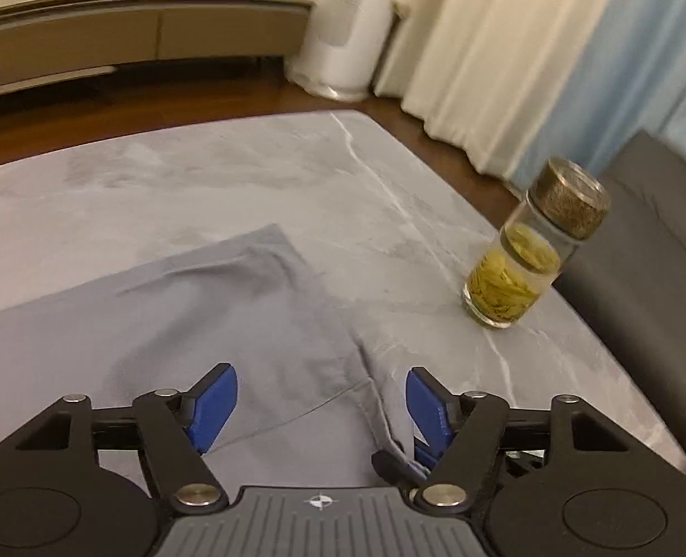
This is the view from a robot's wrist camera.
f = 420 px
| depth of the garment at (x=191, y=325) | 28.5 cm |
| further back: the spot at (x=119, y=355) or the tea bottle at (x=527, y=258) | the tea bottle at (x=527, y=258) |
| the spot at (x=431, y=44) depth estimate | 163.2 cm |
